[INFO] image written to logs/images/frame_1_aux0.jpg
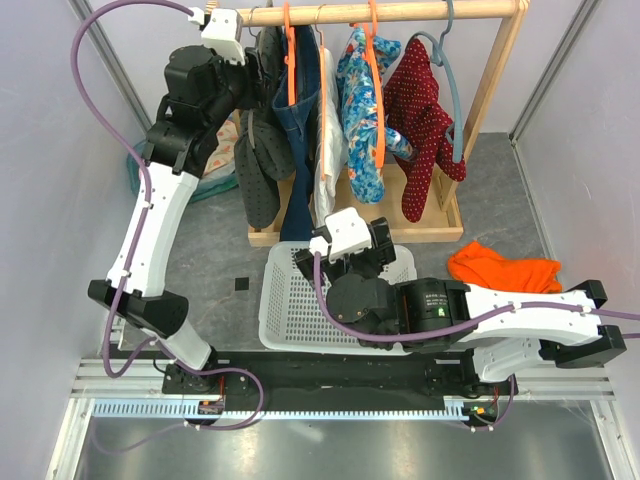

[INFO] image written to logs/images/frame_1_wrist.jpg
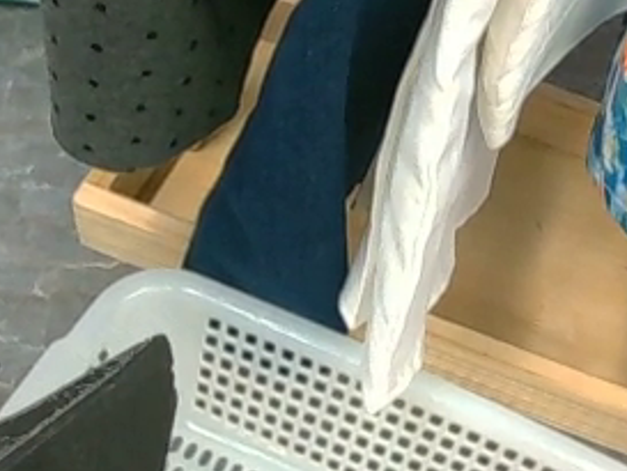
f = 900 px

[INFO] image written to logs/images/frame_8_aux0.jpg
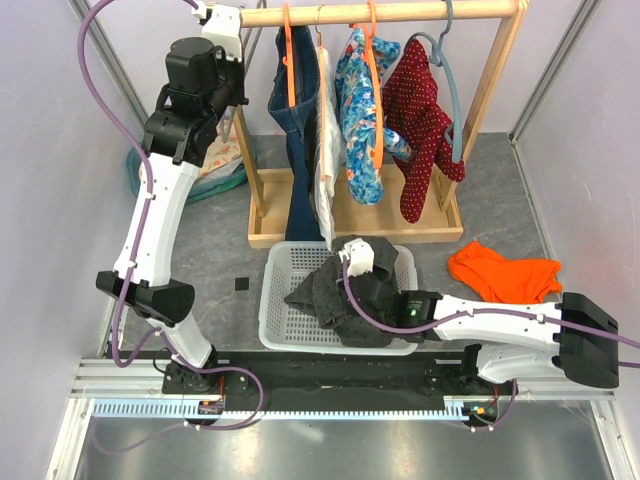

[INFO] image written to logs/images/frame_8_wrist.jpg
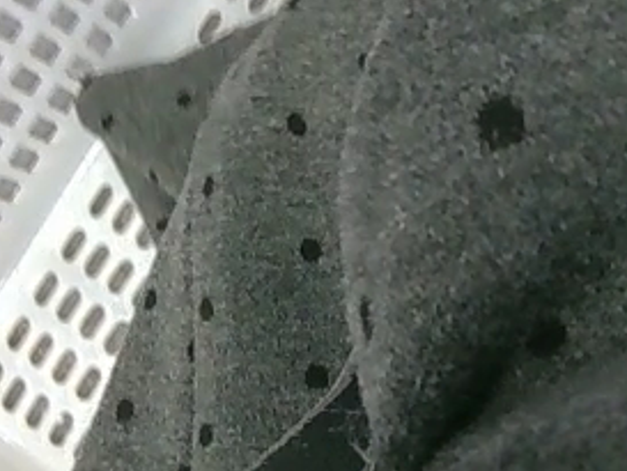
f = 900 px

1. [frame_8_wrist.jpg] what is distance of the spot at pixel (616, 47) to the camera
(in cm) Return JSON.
{"result_cm": 7.3}
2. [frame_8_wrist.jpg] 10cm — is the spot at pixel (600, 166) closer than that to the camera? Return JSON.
{"result": true}
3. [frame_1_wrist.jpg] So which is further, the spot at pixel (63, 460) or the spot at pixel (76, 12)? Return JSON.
{"result": "spot at pixel (76, 12)"}
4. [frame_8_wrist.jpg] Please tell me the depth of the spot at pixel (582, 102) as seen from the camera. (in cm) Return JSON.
{"result_cm": 7.4}
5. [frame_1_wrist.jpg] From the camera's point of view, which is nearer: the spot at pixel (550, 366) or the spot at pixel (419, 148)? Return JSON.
{"result": "spot at pixel (419, 148)"}
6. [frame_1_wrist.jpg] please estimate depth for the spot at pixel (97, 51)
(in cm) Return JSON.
{"result_cm": 37.1}
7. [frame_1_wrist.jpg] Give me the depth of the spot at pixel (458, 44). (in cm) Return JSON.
{"result_cm": 27.0}
